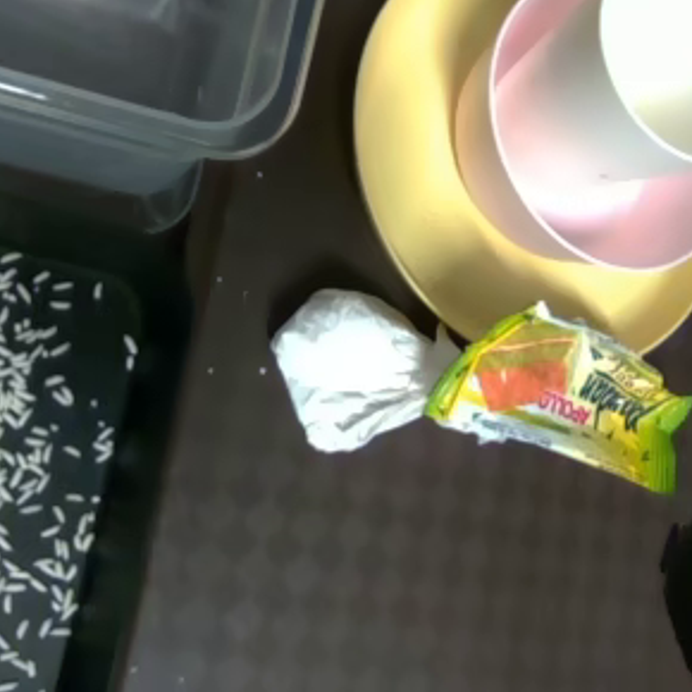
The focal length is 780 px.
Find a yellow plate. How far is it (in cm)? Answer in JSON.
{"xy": [425, 215], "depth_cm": 31.1}
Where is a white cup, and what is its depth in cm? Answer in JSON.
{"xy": [688, 51], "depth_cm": 27.1}
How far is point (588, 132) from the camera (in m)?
0.259
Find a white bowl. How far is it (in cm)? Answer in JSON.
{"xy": [590, 204], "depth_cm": 31.5}
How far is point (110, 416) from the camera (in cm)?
26.4
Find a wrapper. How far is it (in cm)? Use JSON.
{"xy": [564, 394], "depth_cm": 29.5}
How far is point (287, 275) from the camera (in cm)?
29.1
